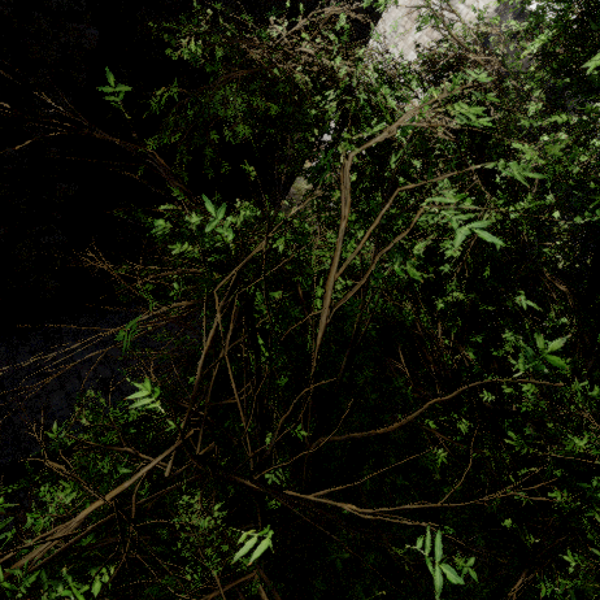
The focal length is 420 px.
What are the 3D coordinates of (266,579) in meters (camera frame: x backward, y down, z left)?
(-1.51, 1.00, 0.11)

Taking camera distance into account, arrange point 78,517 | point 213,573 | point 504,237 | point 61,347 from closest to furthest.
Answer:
point 213,573 < point 78,517 < point 504,237 < point 61,347

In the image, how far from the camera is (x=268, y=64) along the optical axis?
13.4ft

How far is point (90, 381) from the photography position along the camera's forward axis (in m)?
9.73

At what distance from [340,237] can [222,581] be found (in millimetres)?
2292

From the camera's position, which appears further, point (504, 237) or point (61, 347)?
point (61, 347)

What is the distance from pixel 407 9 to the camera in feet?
70.7

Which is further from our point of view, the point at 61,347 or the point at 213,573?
the point at 61,347

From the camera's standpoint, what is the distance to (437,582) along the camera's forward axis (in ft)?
3.40

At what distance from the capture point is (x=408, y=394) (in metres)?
2.58

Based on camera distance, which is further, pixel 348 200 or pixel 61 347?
pixel 61 347

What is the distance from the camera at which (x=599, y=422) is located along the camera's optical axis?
3.51 metres

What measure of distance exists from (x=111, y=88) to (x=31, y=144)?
5603mm

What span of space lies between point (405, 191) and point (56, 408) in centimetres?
848

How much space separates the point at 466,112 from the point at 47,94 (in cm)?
680

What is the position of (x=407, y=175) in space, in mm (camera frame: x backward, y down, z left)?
(-4546, -1394, -1218)

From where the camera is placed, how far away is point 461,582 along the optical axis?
962 millimetres

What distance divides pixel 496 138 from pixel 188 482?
16.3ft

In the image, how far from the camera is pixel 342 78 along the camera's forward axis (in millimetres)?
4466

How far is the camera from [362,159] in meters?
4.22

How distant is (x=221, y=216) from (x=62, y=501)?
134cm

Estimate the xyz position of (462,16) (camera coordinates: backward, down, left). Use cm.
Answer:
(-1839, -1310, -758)

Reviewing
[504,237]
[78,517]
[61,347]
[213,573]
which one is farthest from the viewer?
[61,347]
